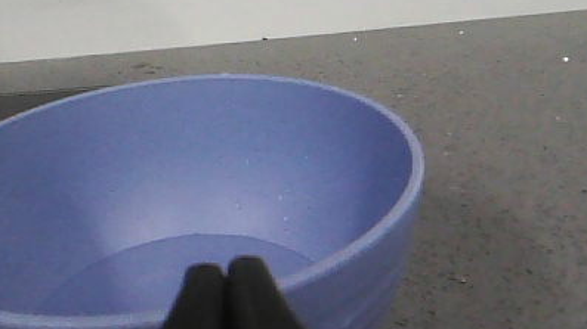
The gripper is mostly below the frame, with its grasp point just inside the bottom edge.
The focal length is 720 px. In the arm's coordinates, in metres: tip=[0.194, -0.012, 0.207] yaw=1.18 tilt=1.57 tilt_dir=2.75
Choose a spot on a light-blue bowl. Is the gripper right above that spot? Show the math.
Light-blue bowl: pixel (158, 238)
Going straight down, the gripper lands: below the image
Offset right in the image: about -0.036 m
Offset up in the image: about 0.148 m
Image right, in the arm's axes = (cos(yaw), sin(yaw)) = (cos(1.18), sin(1.18)) = (0.381, 0.925)
Image up, in the arm's axes = (-sin(yaw), cos(yaw)) = (-0.925, 0.381)
Move = offset right * image right + offset up * image up = -0.036 * (0.381, 0.925) + 0.148 * (-0.925, 0.381) = (-0.151, 0.023) m
New position = tip + move = (0.194, -0.012) + (-0.151, 0.023) = (0.043, 0.011) m
Length of the move = sqrt((-0.151)^2 + 0.023^2) = 0.153 m
Lined up (within 0.02 m)? 0.153 >= 0.02, so no
